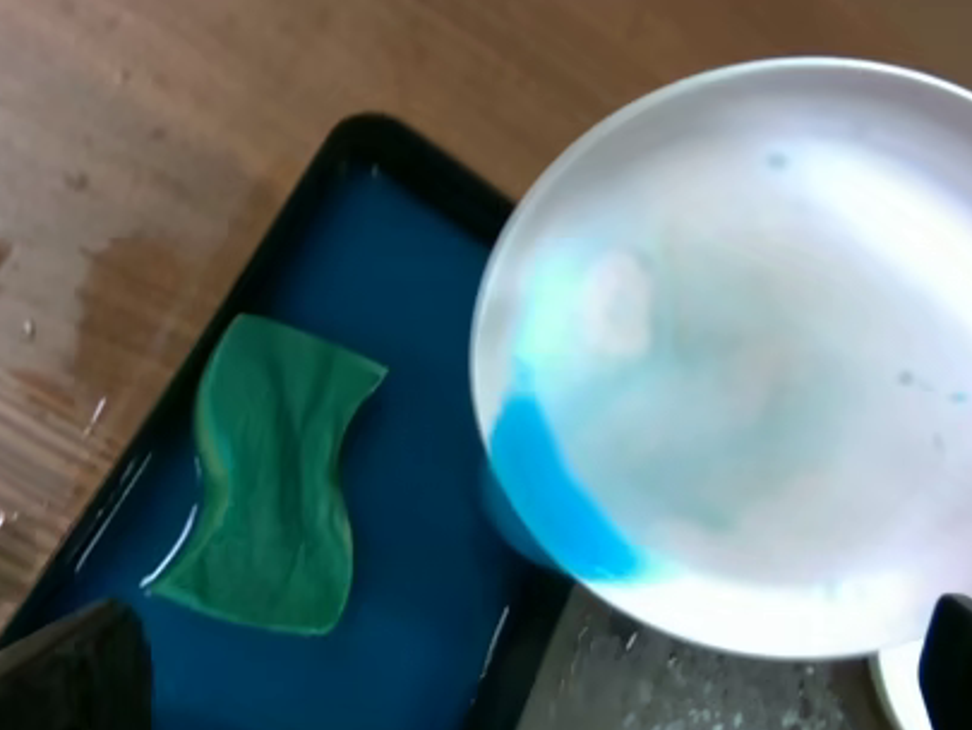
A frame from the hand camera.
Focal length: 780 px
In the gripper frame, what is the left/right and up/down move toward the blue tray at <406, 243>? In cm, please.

Left by 6.2 centimeters and down by 4.0 centimeters

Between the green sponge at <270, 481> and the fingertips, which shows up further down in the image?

The fingertips

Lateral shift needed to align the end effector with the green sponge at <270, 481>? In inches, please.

Left by 4.1 inches

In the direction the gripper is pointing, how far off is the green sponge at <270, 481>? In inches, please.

7.2 inches

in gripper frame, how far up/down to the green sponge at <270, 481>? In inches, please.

Down by 4.1 inches

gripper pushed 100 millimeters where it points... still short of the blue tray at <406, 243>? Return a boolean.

True

